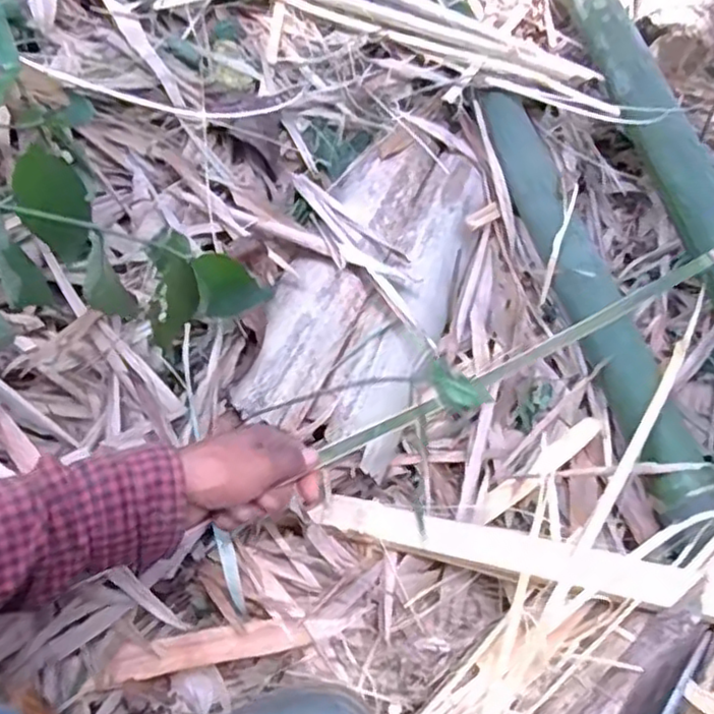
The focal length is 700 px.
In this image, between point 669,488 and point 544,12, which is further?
point 544,12

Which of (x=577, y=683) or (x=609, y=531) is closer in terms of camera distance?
(x=577, y=683)

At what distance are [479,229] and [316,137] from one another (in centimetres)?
21.7

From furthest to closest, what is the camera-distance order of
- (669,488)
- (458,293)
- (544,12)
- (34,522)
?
(544,12), (458,293), (669,488), (34,522)

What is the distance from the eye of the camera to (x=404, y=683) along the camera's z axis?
54.4cm

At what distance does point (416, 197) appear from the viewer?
0.784 m

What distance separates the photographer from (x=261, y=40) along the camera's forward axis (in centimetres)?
85.6

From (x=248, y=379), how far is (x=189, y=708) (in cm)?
26.3

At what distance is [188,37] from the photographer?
32.74 inches

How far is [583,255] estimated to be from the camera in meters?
0.725

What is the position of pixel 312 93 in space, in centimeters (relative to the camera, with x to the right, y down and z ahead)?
(-5.1, -30.6, 80.7)

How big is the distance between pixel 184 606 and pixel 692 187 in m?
0.628

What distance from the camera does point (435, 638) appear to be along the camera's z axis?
0.557 m

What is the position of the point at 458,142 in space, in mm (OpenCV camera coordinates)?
(122, -259, 842)

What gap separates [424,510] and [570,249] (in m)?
0.313

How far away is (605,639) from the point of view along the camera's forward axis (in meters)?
0.521

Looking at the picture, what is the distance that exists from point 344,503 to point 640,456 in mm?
267

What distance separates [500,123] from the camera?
0.803 m

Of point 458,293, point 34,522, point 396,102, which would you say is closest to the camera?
point 34,522

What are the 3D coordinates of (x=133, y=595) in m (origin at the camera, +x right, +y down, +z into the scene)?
(-0.150, 0.161, 0.468)

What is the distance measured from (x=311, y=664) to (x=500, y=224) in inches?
20.33

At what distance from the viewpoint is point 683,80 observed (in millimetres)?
924

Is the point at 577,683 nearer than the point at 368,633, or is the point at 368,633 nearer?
the point at 577,683
